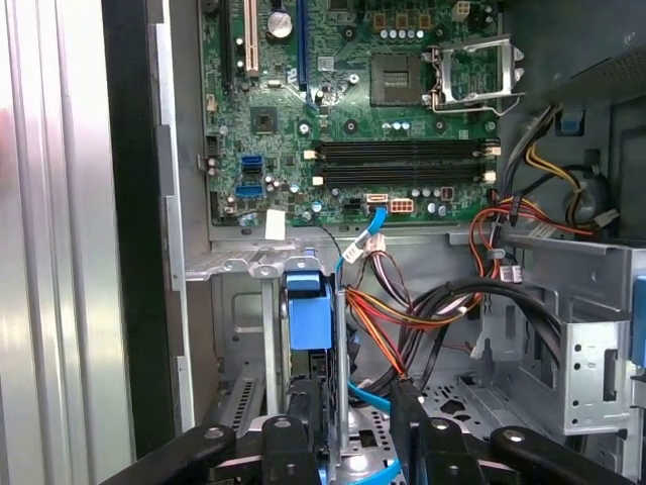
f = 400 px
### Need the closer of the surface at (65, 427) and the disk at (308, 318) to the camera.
the disk at (308, 318)

